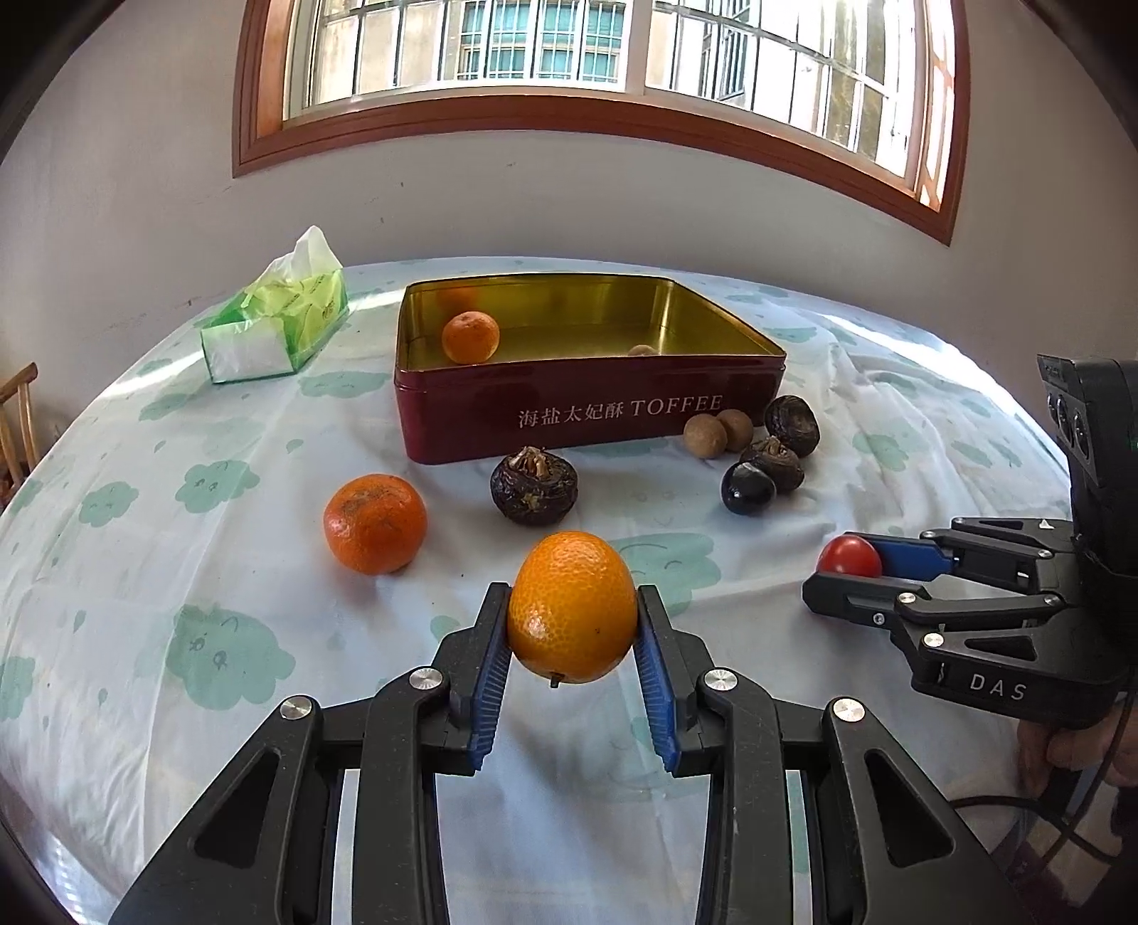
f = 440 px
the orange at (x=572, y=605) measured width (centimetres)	3.2
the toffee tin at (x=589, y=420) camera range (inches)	9.1
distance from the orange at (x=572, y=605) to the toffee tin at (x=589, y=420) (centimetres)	14.6
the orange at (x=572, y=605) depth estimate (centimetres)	9.9
